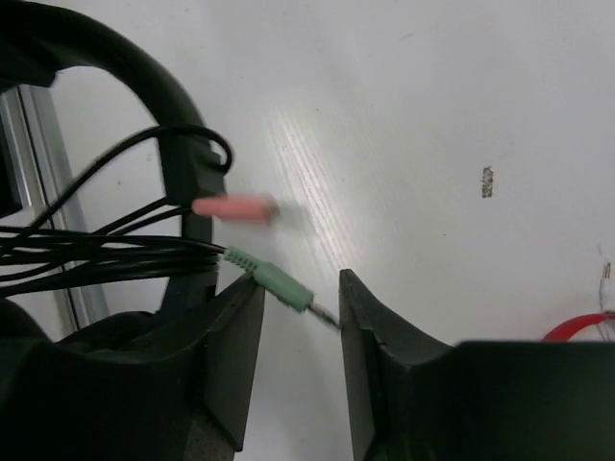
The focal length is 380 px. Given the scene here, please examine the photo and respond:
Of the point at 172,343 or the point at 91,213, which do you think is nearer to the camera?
the point at 172,343

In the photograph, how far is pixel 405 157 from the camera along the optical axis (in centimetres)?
36.8

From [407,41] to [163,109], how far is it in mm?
334

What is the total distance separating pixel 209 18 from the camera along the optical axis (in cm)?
40.9

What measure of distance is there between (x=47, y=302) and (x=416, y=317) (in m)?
0.351

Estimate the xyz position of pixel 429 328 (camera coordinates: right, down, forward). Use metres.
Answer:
(0.102, 0.091, 0.338)

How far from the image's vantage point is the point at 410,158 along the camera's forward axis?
1.204ft

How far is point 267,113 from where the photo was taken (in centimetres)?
38.5

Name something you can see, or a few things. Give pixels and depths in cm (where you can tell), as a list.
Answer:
- green-sleeved jack plug (278, 282): 12.7 cm
- pink-sleeved jack plug (236, 206)

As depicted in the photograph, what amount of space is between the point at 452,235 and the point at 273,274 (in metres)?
0.263

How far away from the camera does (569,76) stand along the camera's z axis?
0.371m

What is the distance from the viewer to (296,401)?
1.098 feet

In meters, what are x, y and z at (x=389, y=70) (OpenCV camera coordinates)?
(0.075, -0.161, 0.384)

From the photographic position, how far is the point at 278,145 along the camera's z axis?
378 millimetres

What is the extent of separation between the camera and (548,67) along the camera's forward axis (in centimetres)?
37.4

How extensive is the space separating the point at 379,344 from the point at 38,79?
0.191 metres

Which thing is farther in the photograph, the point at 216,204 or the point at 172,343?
the point at 216,204

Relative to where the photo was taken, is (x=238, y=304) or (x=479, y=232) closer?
(x=238, y=304)
